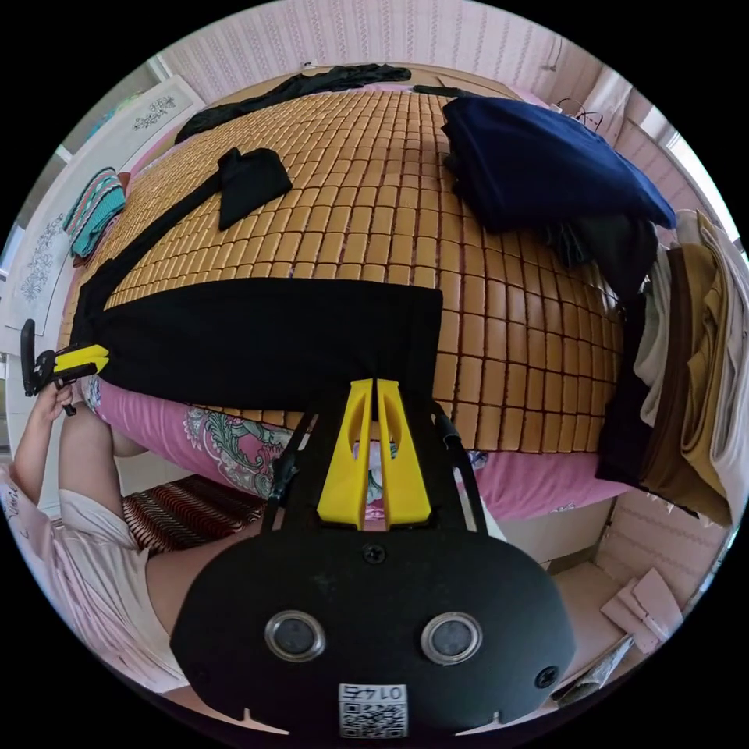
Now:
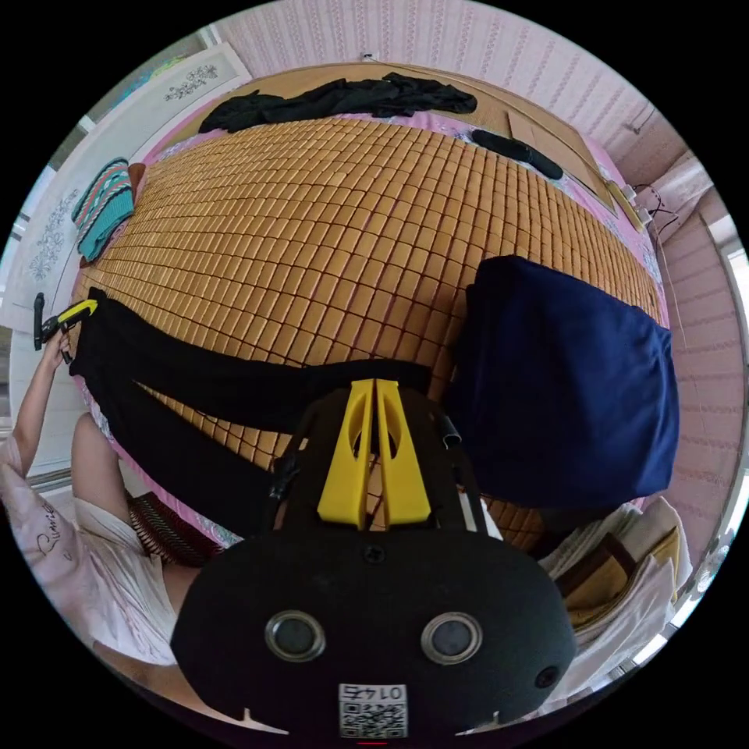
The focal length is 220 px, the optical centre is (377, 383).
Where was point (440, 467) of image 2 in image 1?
on the gripper
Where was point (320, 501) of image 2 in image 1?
on the gripper
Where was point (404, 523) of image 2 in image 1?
on the gripper
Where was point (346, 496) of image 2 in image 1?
on the gripper
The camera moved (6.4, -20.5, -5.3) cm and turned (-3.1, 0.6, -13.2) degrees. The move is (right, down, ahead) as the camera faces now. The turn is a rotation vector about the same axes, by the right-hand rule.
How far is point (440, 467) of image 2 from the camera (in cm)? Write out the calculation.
Match in image 1: it moves with the camera, so can't triangulate
Estimated depth ≈ 7.1 cm
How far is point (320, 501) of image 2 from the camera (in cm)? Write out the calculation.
Match in image 1: it moves with the camera, so can't triangulate
Estimated depth ≈ 6.1 cm
